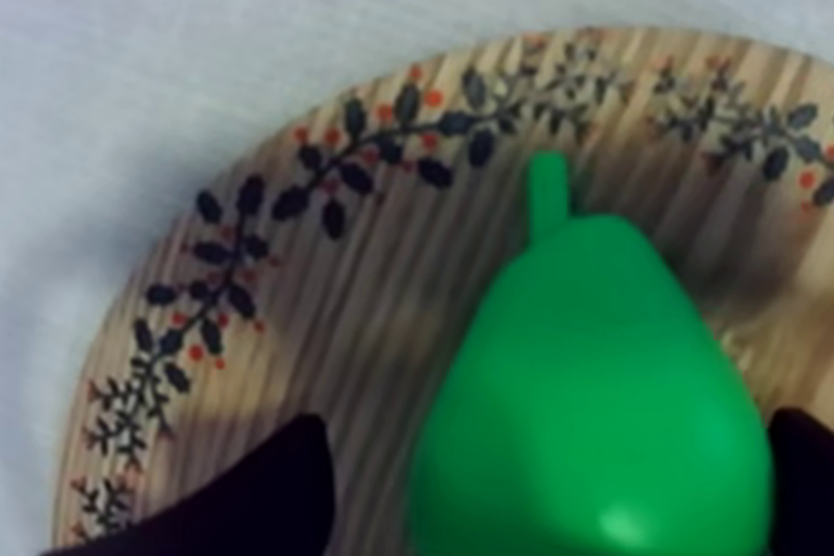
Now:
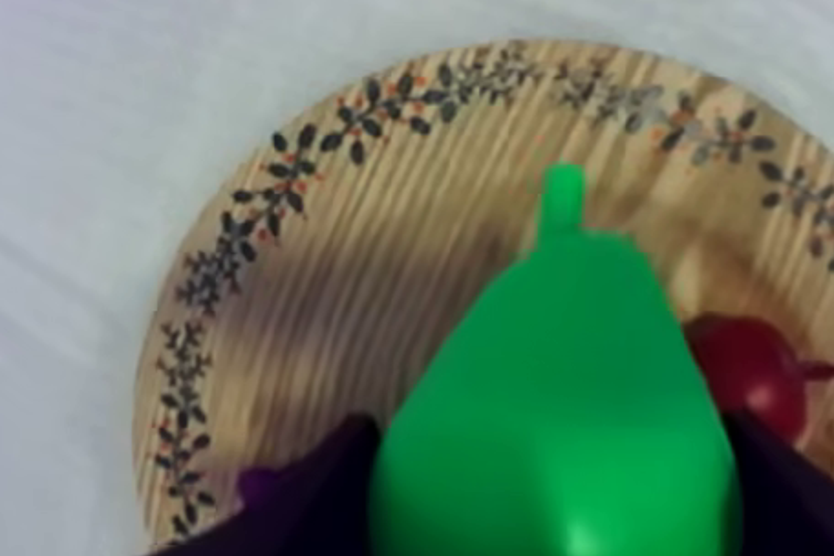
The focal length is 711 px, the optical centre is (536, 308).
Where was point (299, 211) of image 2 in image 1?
[247, 315]
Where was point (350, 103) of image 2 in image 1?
[317, 138]
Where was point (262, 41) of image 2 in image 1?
[181, 37]
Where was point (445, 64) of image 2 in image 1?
[472, 70]
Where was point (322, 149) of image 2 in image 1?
[277, 215]
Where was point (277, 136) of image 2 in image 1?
[204, 197]
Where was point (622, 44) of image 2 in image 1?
[755, 36]
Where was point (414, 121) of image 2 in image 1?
[424, 165]
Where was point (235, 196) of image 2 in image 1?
[148, 296]
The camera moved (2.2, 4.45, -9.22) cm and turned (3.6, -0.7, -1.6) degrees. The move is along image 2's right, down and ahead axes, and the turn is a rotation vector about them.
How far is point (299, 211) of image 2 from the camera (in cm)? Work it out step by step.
Same point in image 1: (247, 315)
Lens distortion: too large to triangulate
Estimated depth ≈ 24.4 cm
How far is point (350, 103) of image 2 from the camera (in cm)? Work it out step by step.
Same point in image 1: (317, 138)
Lens distortion: too large to triangulate
Estimated depth ≈ 24.0 cm
